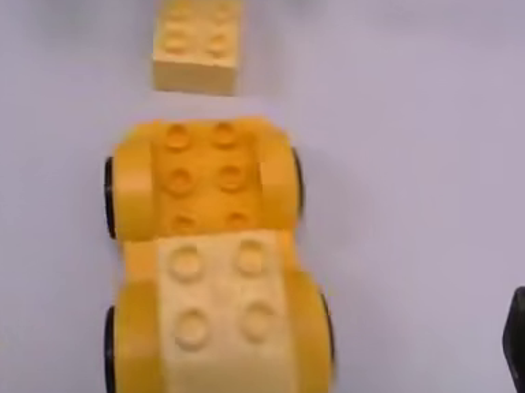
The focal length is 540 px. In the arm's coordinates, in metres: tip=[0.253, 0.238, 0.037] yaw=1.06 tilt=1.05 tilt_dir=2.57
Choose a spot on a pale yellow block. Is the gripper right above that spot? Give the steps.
Pale yellow block: at (196, 77)
Going straight down, the gripper lands at: (228, 362)
Error right in the picture ≈ -0.012 m
Error up in the picture ≈ 0.106 m
Picture right, in the arm's axes = (cos(yaw), sin(yaw)) = (cos(1.06), sin(1.06)) = (0.489, 0.872)
Picture up, in the arm's axes = (-sin(yaw), cos(yaw)) = (-0.872, 0.489)
Move = error right * picture right + error up * picture up = -0.012 * (0.489, 0.872) + 0.106 * (-0.872, 0.489) = (-0.098, 0.041) m
New position = tip + move = (0.253, 0.238) + (-0.098, 0.041) = (0.155, 0.279) m
Length of the move = sqrt((-0.098)^2 + 0.041^2) = 0.106 m
Lined up (within 0.02 m)? 0.106 >= 0.02, so no
